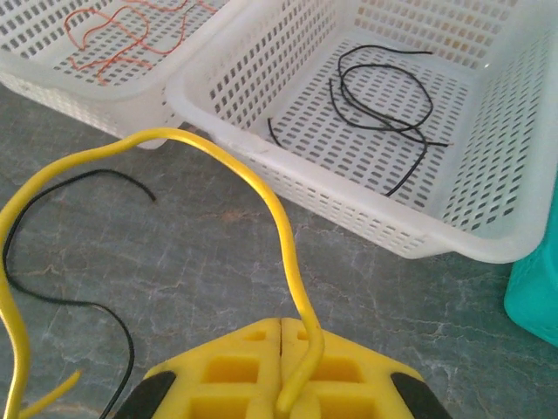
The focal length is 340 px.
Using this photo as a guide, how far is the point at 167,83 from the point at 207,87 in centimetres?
3.6

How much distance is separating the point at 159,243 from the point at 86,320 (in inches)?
3.08

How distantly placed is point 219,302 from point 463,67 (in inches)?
15.61

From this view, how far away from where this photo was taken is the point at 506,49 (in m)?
0.381

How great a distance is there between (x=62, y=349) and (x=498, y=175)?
348 mm

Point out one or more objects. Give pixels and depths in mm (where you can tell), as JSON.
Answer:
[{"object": "yellow cable", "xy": [218, 148]}, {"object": "table", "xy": [218, 288], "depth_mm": 274}, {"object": "white basket", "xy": [349, 218], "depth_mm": 264}]

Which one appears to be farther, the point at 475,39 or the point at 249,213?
the point at 475,39

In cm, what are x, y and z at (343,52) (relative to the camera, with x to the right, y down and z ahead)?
(7.8, -19.5, 43.1)

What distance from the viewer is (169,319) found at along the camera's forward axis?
0.259 m

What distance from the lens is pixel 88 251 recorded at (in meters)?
0.282

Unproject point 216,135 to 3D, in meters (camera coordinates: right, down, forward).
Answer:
(-0.042, -0.045, 0.218)

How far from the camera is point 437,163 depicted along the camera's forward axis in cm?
34.8

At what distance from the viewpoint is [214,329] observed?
0.258 meters

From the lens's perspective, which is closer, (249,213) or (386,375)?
(386,375)

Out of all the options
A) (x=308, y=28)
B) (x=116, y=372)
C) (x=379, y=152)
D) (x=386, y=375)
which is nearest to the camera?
(x=386, y=375)

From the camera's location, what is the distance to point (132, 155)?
336 millimetres

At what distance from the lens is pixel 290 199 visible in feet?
0.999

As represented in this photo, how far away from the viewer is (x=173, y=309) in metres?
0.263
